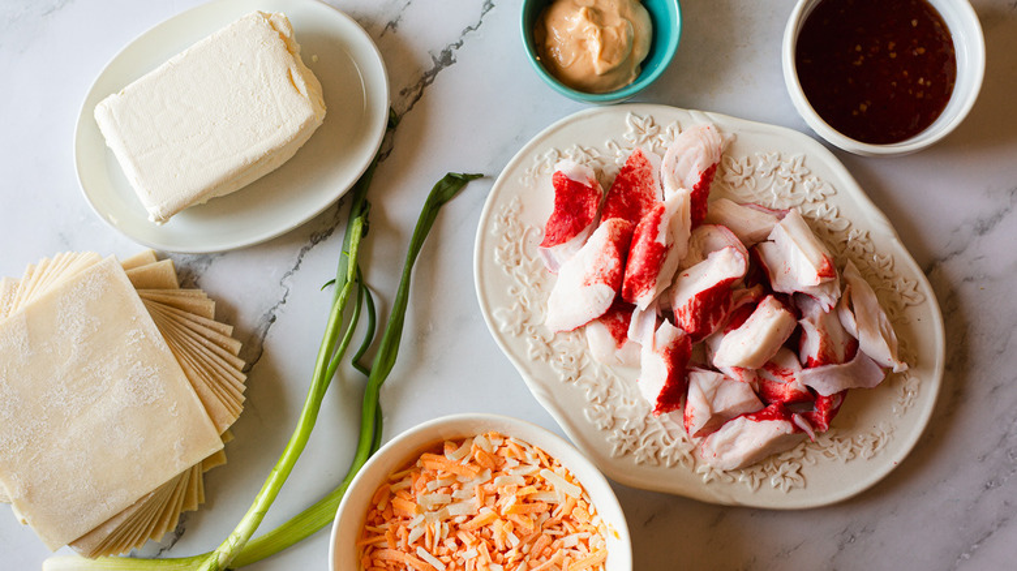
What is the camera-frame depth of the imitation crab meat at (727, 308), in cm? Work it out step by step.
Opposite edges: (561, 161), (828, 428)
True size across the line of sight ≈ 20.5 cm
Size in the image = √((828 − 561)² + (428 − 161)²) = 378 px
Focal length ≈ 1280 px
Depth = focal length × true size / size in the image = 1280 × 20.5 / 378 = 69.4 cm
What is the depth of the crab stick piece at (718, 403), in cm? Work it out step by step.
Opposite edges: (684, 406), (764, 406)
True size across the line of sight ≈ 4.3 cm
Size in the image = 764 − 684 = 80 px
Depth = focal length × true size / size in the image = 1280 × 4.3 / 80 = 68.8 cm
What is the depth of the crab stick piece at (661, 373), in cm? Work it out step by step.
Opposite edges: (668, 321), (654, 414)
True size across the line of sight ≈ 5.1 cm
Size in the image = √((668 − 654)² + (414 − 321)²) = 94 px
Depth = focal length × true size / size in the image = 1280 × 5.1 / 94 = 69.4 cm
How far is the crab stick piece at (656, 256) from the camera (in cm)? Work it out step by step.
Opposite edges: (674, 193), (645, 309)
True size across the line of sight ≈ 6.4 cm
Size in the image = √((674 − 645)² + (309 − 193)²) = 120 px
Depth = focal length × true size / size in the image = 1280 × 6.4 / 120 = 68.3 cm
